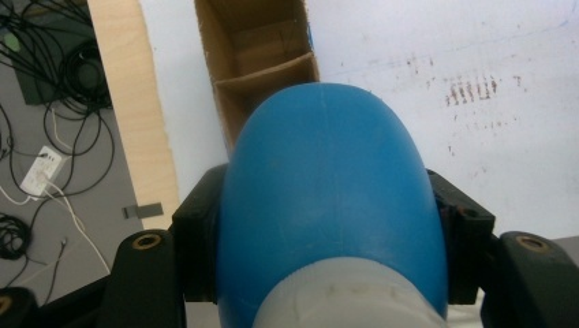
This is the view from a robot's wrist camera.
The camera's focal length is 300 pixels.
Q: What distance separates point (485, 71) from the camera? Use centimetres. Round it. Spell it out.
A: forty-three centimetres
Q: Am I right that point (134, 89) is closer to the camera than point (376, 254), or not? Answer yes or no.
A: no
Q: Seen from the camera, which is farther off, point (156, 141) or point (45, 94)?
A: point (45, 94)
Q: Point (156, 141) and point (45, 94): distance? Use centimetres. Round it. Spell it out.
A: one hundred centimetres
Q: I'd like the distance from the camera to point (88, 119). Use centimetres. Round it. Spell it out.
A: one hundred sixteen centimetres
